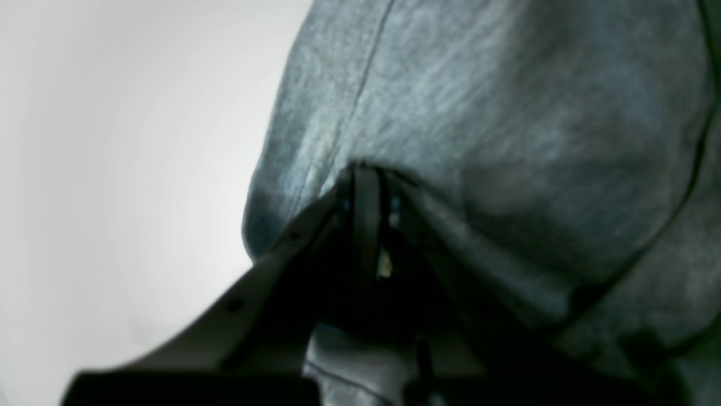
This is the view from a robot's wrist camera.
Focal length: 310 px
farther one between point (38,389) and point (82,219): Point (38,389)
point (214,113) z distance from camera: 11.9 cm
point (285,35) observed depth: 10.7 cm
